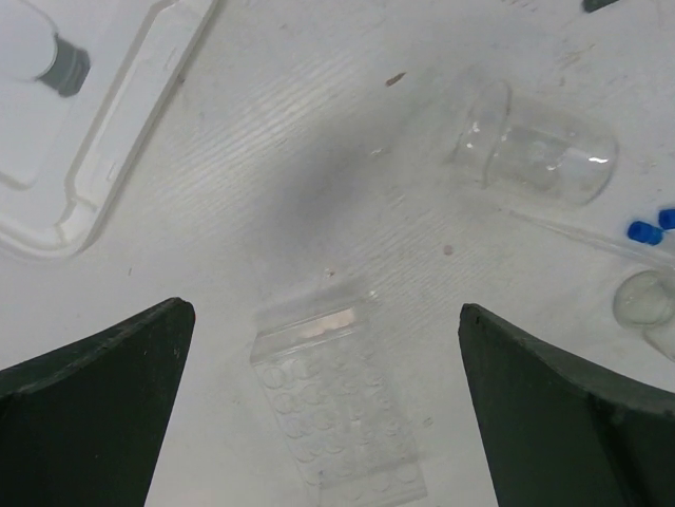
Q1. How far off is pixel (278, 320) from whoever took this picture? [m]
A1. 0.303 metres

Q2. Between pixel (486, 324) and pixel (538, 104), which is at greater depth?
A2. pixel (538, 104)

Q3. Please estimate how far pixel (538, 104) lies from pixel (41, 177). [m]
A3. 0.300 metres

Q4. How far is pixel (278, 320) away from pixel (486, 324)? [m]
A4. 0.200 metres

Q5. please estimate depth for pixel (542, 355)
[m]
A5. 0.096 metres

